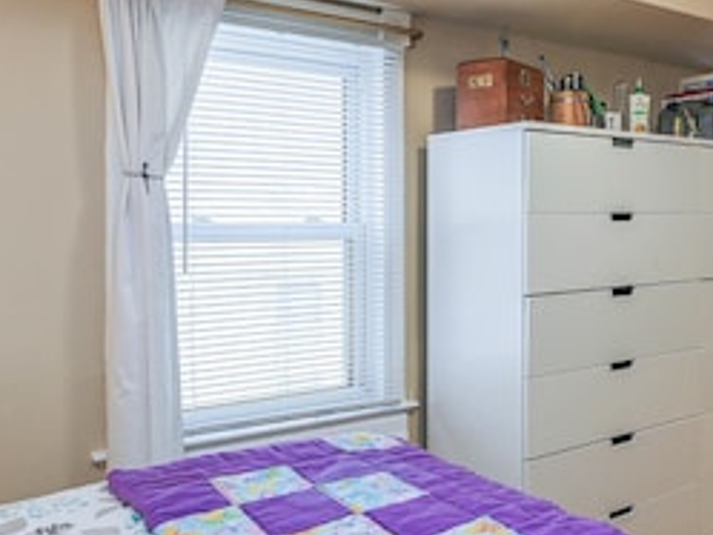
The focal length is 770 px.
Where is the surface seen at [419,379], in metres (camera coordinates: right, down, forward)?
(0.24, 0.40, 2.76)

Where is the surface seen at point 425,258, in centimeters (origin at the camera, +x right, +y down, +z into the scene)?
(26, -3, 275)

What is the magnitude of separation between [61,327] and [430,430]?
126 centimetres

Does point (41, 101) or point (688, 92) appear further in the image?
point (688, 92)

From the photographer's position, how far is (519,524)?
1.48 m

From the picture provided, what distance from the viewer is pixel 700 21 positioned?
2648 millimetres

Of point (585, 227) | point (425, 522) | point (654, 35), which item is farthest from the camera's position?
point (654, 35)

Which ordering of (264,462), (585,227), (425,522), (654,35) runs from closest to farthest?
(425,522)
(264,462)
(585,227)
(654,35)

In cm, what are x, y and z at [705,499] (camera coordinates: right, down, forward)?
(131, 87, 276)

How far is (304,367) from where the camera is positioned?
2.60m

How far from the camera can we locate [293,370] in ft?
8.46

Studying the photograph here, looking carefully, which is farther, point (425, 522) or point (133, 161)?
point (133, 161)

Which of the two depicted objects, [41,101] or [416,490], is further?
[41,101]

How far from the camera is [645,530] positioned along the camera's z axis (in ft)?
8.50

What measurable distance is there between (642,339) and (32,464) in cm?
189

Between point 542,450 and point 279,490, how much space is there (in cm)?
96

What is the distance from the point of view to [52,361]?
7.23 feet

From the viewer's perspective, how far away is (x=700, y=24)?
2.69 meters

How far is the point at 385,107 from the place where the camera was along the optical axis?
2638 millimetres

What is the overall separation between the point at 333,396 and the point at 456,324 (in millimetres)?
486

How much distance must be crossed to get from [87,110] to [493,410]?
1.49 m

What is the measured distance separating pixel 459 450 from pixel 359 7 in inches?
60.0

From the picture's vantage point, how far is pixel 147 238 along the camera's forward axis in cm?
220
